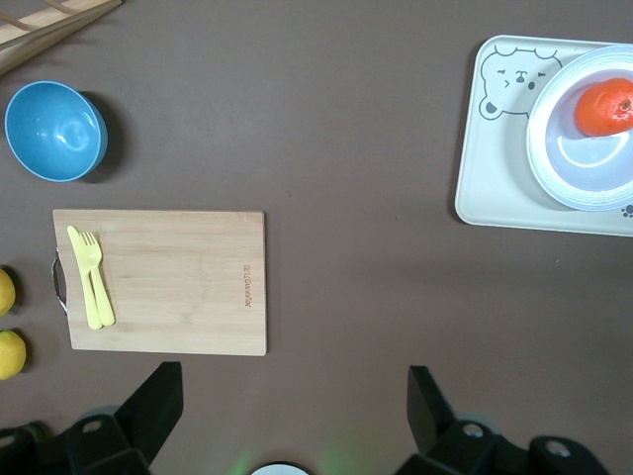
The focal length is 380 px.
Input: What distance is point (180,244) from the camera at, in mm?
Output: 597
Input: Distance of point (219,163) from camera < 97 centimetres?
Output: yes
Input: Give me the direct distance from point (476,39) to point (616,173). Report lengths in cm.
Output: 29.1
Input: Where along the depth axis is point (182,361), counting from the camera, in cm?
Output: 65.3
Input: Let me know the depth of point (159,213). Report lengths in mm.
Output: 587
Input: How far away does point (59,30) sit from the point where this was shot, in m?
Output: 0.539
